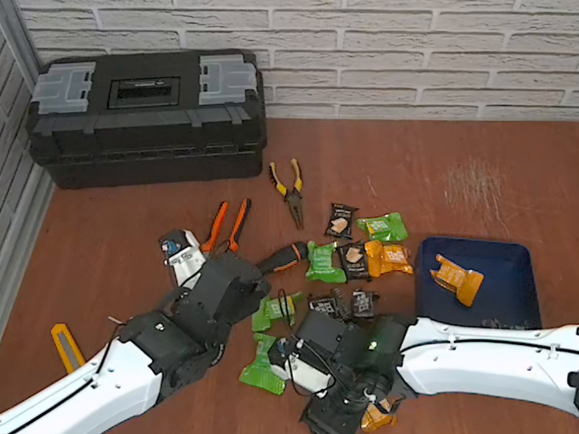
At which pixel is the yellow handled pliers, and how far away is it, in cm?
(299, 180), 111.5 cm
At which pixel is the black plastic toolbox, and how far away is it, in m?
(131, 118), 0.989 m
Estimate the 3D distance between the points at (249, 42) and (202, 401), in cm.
65.0
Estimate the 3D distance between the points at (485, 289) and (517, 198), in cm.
22.3
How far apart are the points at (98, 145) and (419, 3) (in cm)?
62.3
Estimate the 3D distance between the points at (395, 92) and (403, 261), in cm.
40.7
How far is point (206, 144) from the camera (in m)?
1.03
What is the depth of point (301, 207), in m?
1.09
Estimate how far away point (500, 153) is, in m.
1.19
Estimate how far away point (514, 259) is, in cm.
99.7
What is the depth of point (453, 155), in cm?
118.5
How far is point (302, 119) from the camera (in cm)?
125.7
